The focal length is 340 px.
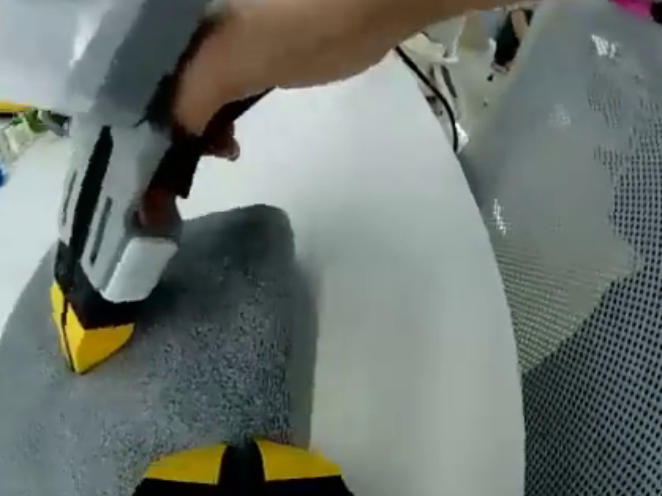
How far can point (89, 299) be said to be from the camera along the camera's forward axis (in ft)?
0.34

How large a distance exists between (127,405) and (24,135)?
66.4 cm

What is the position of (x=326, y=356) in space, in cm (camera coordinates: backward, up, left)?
(-14.4, -4.8, 0.1)

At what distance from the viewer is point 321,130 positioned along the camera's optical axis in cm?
30.5

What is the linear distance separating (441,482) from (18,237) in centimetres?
39.9

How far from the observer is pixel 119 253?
9.4cm

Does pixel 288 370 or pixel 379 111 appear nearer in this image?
pixel 288 370

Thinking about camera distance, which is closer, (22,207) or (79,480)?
(79,480)

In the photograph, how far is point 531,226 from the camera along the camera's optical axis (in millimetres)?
195

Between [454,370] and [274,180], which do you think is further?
[274,180]

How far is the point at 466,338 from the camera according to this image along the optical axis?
150mm

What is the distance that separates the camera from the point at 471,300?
0.543 feet

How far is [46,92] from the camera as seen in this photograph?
55mm

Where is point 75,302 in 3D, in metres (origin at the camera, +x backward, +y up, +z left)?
(-0.109, -0.020, 0.106)

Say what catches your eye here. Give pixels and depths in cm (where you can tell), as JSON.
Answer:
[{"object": "grey towel", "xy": [218, 335], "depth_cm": 13.1}, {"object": "mesh chair", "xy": [645, 335]}, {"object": "white table", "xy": [392, 272], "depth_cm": 17.9}]

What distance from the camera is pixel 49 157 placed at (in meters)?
0.38

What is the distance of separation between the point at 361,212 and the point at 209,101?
137 millimetres

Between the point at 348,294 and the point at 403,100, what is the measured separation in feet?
0.96
